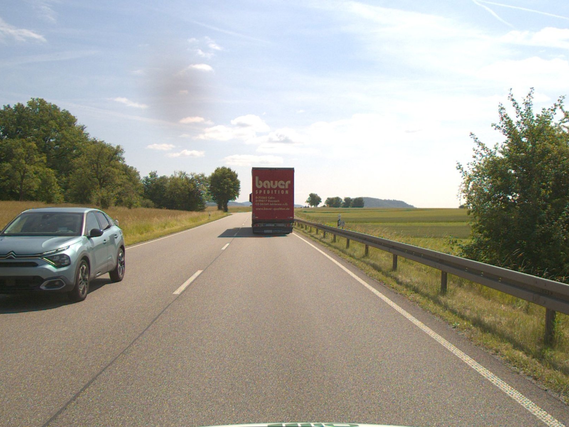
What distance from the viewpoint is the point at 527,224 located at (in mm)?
14949

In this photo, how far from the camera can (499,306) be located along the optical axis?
980 centimetres

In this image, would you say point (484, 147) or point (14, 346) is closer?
point (14, 346)

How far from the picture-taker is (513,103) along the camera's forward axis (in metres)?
15.4

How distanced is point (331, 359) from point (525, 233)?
33.3ft

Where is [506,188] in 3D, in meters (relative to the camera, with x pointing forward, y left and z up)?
(16.25, -6.28, 0.67)

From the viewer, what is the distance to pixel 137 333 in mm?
7166

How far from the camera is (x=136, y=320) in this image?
8050 millimetres

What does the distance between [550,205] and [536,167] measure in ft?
3.26

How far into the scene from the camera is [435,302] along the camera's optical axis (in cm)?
951

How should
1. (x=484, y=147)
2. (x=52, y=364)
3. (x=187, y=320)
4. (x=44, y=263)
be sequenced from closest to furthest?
(x=52, y=364) → (x=187, y=320) → (x=44, y=263) → (x=484, y=147)

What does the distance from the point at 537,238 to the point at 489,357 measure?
984 centimetres

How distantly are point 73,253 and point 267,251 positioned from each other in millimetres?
11673

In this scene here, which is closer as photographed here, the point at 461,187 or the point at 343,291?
the point at 343,291

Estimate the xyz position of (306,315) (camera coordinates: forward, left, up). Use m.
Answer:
(8.50, -0.33, -1.43)

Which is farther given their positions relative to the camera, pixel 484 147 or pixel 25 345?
pixel 484 147

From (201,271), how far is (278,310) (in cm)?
583

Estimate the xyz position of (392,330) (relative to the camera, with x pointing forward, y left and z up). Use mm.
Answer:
(7441, -1401, -1447)

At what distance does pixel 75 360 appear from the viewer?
233 inches

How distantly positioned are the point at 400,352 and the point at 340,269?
29.4ft

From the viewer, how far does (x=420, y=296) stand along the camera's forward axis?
33.6 feet

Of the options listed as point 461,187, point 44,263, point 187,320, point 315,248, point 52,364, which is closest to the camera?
point 52,364

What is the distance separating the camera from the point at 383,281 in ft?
41.4
